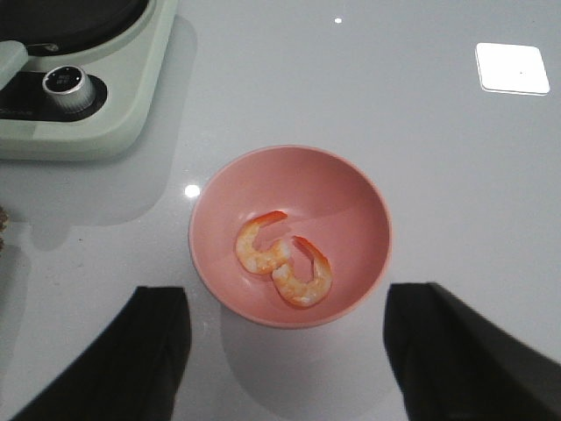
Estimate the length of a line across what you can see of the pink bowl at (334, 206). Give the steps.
Physical size ≈ 13.3 cm
Edges: (189, 236), (390, 236)
Apparent size = 390 - 189 = 201 px
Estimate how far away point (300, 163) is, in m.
0.329
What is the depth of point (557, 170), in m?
0.380
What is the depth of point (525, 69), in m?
0.443
